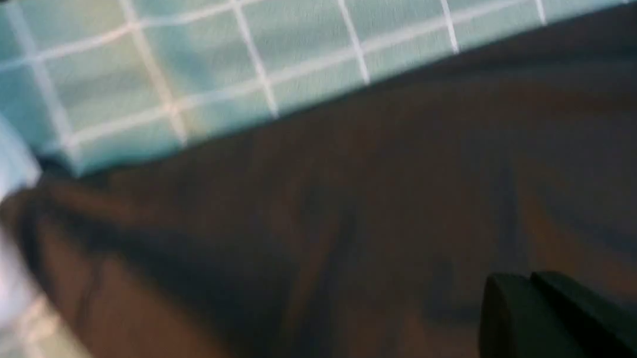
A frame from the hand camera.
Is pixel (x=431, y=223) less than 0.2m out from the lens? No
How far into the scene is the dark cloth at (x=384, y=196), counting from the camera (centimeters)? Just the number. 24.6
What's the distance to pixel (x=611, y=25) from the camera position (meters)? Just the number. 0.263
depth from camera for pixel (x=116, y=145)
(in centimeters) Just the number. 23.8
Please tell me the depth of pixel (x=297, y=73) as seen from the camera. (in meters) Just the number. 0.248
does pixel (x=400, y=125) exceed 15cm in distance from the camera Yes
